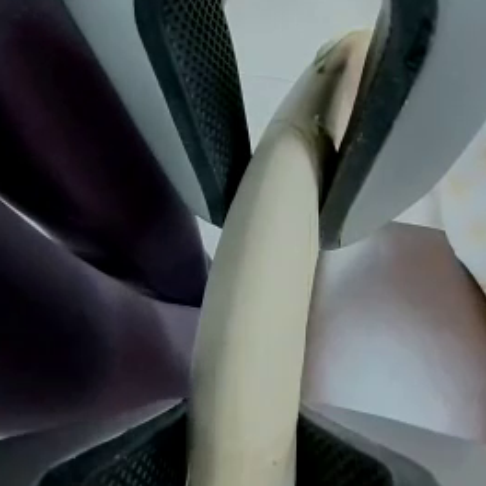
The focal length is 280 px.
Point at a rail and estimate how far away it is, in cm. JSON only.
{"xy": [256, 335], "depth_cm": 7.3}
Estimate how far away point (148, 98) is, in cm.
7.1
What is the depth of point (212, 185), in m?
0.09
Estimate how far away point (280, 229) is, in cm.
8.1
